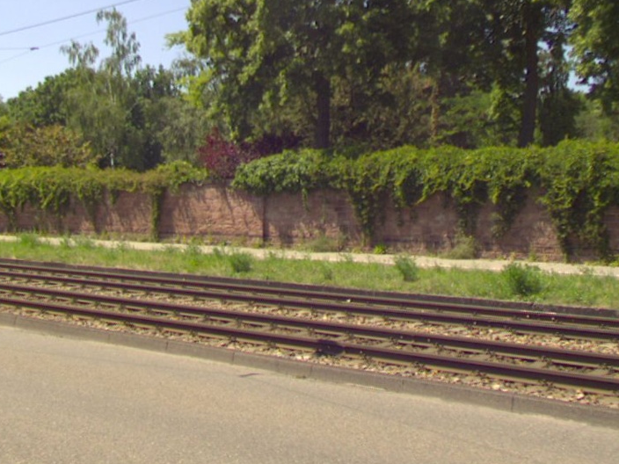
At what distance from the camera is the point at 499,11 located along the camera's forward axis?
29860 millimetres

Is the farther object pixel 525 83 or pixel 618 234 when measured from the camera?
pixel 525 83

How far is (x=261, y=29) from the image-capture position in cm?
2633

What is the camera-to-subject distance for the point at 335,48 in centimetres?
2628

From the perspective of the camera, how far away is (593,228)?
69.7 feet

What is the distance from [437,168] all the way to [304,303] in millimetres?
10945

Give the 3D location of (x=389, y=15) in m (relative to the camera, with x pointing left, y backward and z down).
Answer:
(-2.61, -29.08, -7.00)

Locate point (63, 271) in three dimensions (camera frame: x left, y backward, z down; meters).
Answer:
(5.06, -17.69, 0.79)

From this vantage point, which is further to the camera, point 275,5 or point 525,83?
point 525,83

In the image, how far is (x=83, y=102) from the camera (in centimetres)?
5347

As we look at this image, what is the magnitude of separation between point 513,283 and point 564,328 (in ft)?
10.6

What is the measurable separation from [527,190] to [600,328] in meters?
11.7

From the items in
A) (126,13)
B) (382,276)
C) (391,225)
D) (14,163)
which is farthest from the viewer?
(126,13)

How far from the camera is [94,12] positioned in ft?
181

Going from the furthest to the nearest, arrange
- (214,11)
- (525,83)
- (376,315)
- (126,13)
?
(126,13), (525,83), (214,11), (376,315)

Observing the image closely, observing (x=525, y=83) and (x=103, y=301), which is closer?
(x=103, y=301)

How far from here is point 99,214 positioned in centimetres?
3211

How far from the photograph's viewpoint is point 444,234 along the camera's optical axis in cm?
2369

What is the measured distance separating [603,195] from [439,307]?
33.6 feet

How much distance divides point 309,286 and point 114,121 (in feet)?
130

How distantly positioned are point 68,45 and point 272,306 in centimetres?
4740

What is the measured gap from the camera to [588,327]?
11.0 metres

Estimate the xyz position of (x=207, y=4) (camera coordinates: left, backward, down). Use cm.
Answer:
(335, -2828, -727)
